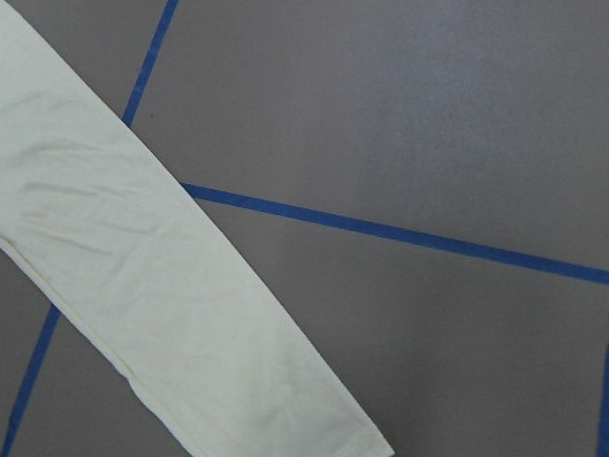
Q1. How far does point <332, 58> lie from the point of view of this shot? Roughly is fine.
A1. Point <332, 58> is at a depth of 44 centimetres.

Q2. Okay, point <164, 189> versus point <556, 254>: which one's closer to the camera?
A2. Between point <164, 189> and point <556, 254>, the one closer to the camera is point <556, 254>.

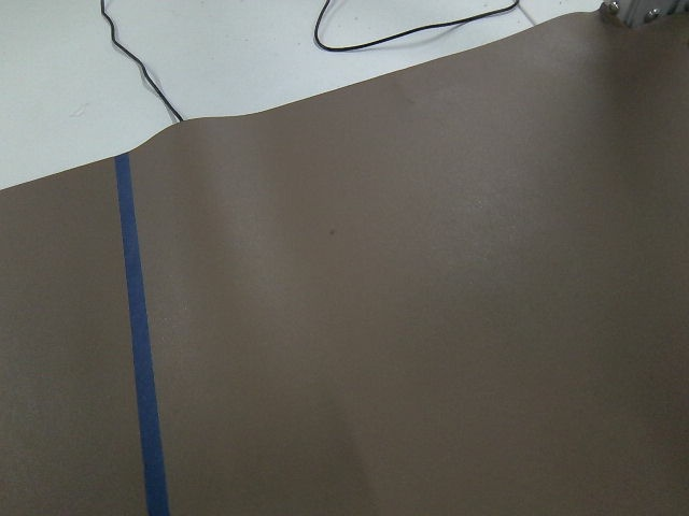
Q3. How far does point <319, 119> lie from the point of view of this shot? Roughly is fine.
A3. Point <319, 119> is at a depth of 35 centimetres.

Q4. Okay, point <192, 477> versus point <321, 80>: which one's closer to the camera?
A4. Between point <192, 477> and point <321, 80>, the one closer to the camera is point <192, 477>.

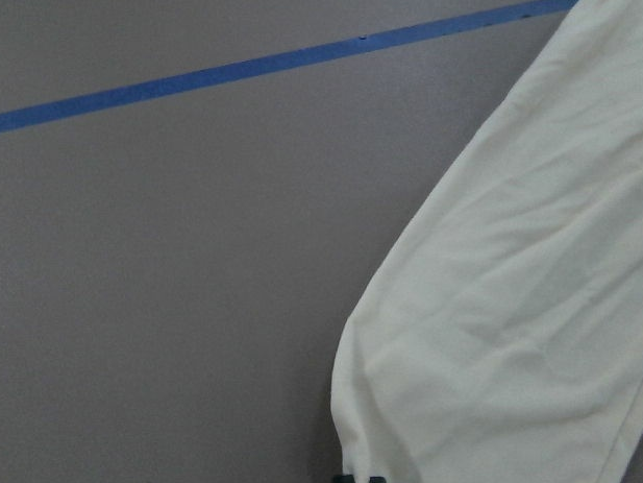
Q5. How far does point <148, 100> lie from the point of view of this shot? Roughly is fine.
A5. Point <148, 100> is at a depth of 22 centimetres.

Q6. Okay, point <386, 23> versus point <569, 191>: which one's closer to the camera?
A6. Between point <386, 23> and point <569, 191>, the one closer to the camera is point <569, 191>.

